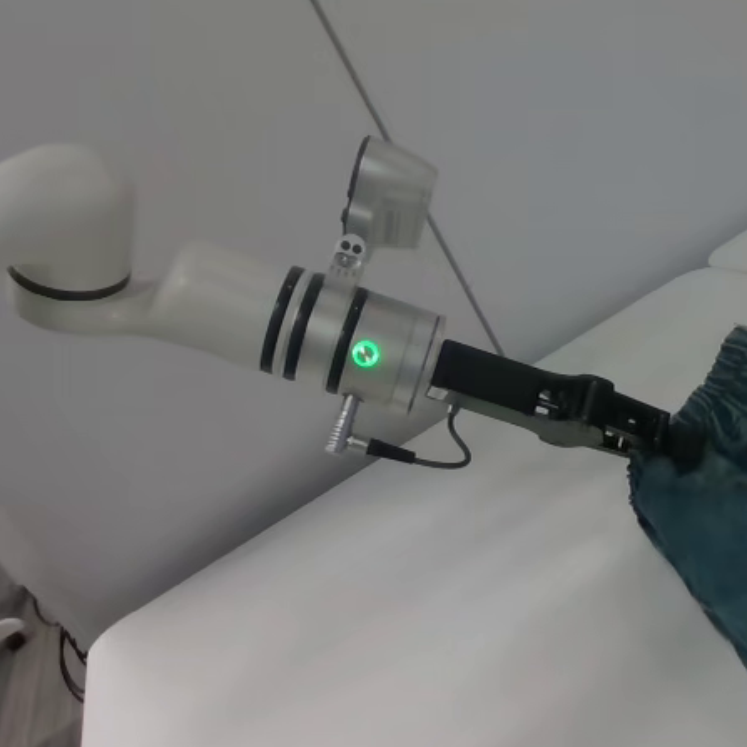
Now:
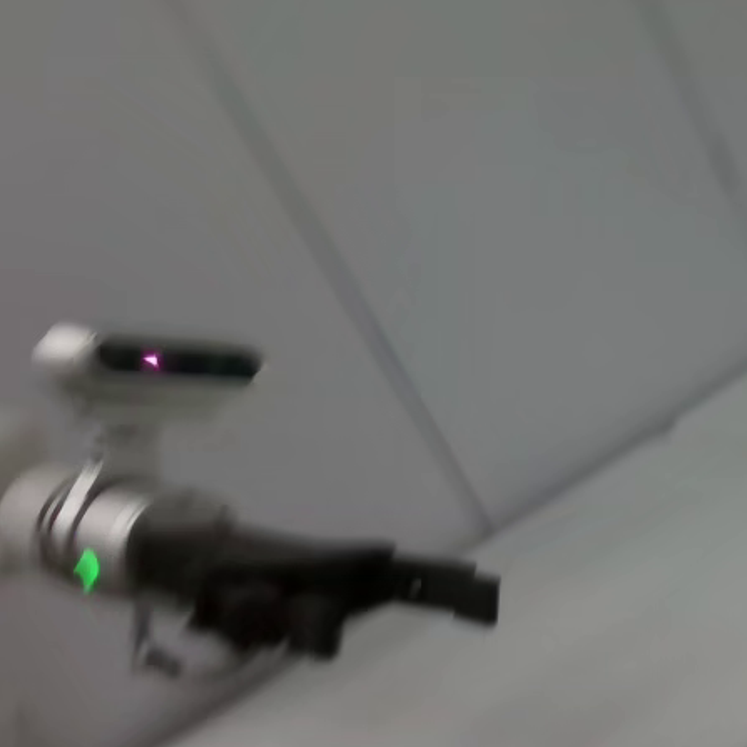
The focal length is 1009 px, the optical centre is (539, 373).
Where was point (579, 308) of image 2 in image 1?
[598, 152]
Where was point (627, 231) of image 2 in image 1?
[653, 66]
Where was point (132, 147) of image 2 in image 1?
out of view
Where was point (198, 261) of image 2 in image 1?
[181, 92]
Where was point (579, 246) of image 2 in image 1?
[599, 82]
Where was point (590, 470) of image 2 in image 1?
[606, 328]
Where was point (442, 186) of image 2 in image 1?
[448, 10]
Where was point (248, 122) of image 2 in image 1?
out of view
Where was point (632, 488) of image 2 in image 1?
[650, 347]
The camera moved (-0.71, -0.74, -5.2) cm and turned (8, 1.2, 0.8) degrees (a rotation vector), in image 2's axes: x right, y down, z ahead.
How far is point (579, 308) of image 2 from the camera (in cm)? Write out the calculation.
Match in image 1: (598, 152)
Lens distortion: small
Without the rotation = (598, 152) rotated by (-8, -1.2, -0.8) degrees = (574, 296)
Disparity in y = 296 - 308 = -12 px
Pixels from centre = 296 - 373 = -77 px
Depth = (focal length * move down - pixels from centre * move ahead) / disparity = (1009 * (-0.74) - (-77) * (-5.2)) / (-12) = (-746.66 - 400.4) / (-12) = -1147.06 / (-12) = 95.6 cm
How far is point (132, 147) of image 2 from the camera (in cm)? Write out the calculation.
Match in image 1: out of view, so can't triangulate
Depth ≈ 78.9 cm
